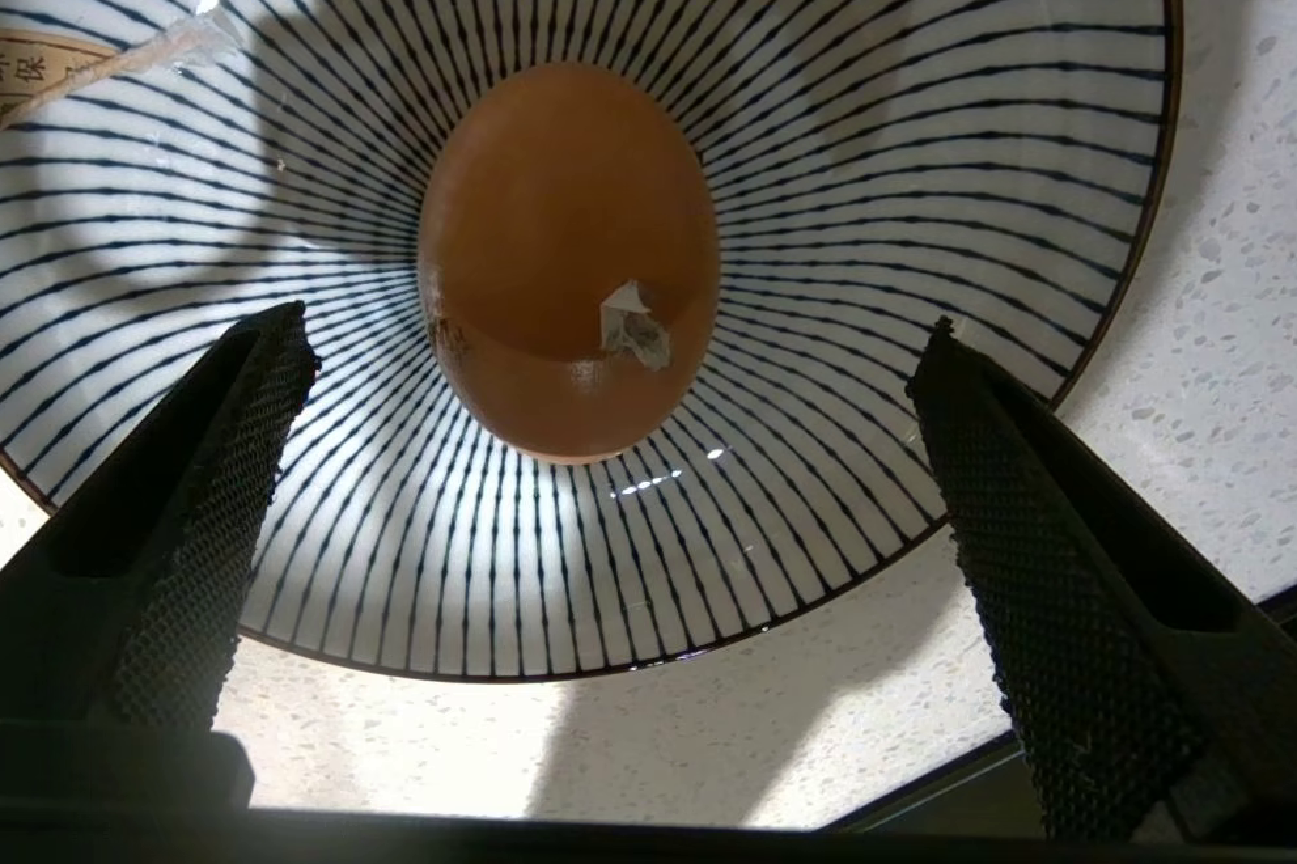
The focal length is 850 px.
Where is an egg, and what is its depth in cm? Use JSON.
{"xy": [568, 261], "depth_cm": 10.6}
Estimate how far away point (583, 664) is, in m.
0.183
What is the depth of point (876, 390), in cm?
16.1
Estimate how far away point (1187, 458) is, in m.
0.215
